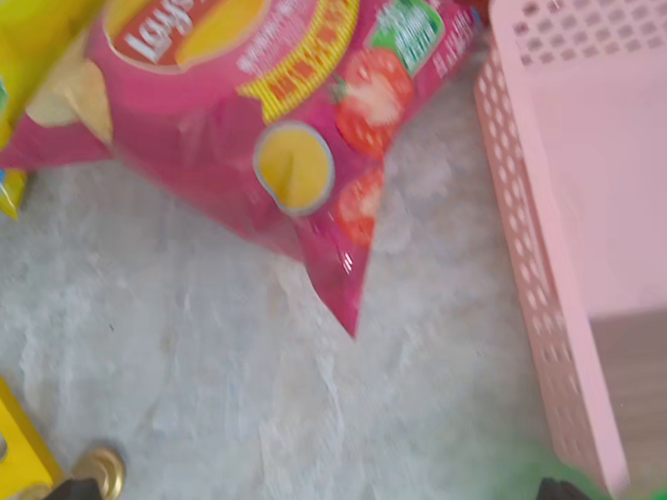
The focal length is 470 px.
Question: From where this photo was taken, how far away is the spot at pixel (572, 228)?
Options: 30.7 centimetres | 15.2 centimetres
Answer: 30.7 centimetres

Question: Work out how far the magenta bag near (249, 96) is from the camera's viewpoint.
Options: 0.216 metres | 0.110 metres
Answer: 0.216 metres

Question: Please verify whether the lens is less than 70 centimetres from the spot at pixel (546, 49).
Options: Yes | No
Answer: Yes

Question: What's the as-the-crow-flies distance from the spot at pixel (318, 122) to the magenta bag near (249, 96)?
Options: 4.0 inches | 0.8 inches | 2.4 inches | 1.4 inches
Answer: 1.4 inches

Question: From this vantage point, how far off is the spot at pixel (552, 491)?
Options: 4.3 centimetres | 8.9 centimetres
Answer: 8.9 centimetres

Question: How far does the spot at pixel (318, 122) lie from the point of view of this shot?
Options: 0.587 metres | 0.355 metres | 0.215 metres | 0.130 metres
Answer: 0.215 metres

